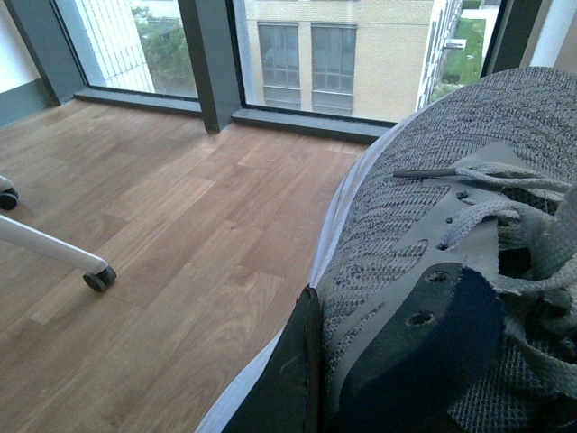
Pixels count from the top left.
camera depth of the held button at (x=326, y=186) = held button not found
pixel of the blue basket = no blue basket in view
the spot at (x=251, y=224) or the spot at (x=41, y=404) farther away = the spot at (x=251, y=224)
